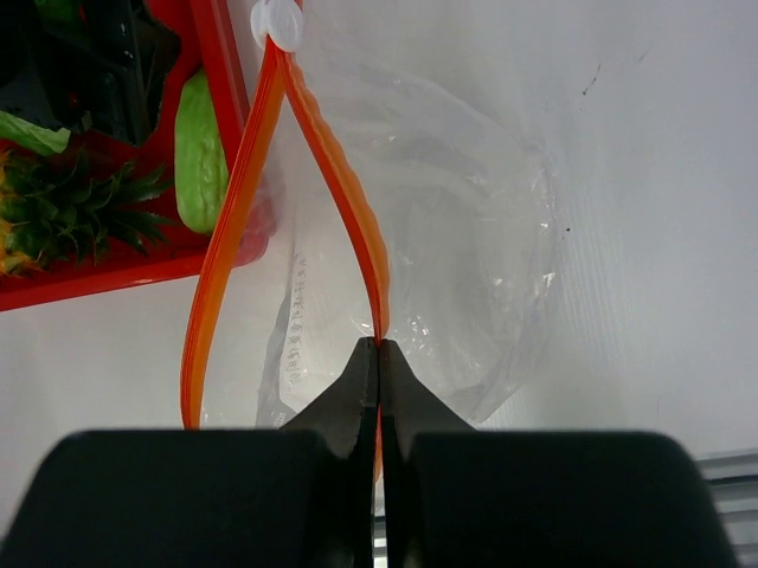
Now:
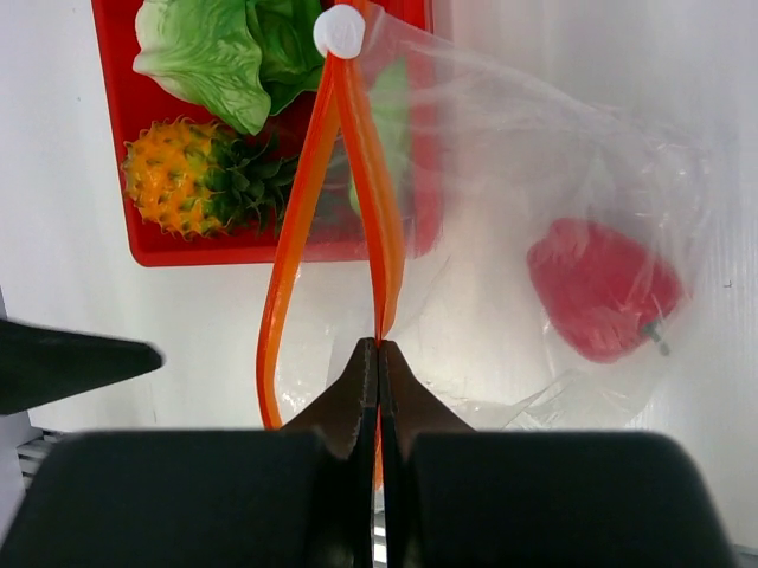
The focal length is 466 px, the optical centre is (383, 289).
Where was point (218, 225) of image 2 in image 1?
[27, 260]
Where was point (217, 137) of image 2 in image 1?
[12, 164]
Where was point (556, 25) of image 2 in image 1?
[352, 37]
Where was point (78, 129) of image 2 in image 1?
out of view
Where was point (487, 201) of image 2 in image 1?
[316, 203]
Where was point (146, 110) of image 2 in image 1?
out of view
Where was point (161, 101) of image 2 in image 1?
out of view
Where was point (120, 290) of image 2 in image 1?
out of view
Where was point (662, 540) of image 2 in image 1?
on the gripper
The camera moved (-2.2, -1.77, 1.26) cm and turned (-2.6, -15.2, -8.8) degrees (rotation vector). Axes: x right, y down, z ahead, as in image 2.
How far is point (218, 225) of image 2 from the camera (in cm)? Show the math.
Match in image 1: (27, 260)
Lens distortion: small
Without the rotation = (27, 260) rotated by (2.6, 15.2, 8.8) degrees = (200, 206)
Disparity in y = 206 - 225 = -19 px
Pixels from centre = 206 - 289 = -83 px
Depth = (focal length * move down - pixels from centre * move ahead) / disparity = (466 * (-1.77) - (-83) * 1.26) / (-19) = (-824.82 - (-104.58)) / (-19) = -720.24 / (-19) = 37.9 cm
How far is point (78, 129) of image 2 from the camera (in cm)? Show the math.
Match in image 1: out of view, so can't triangulate
Estimated depth ~ 53.7 cm
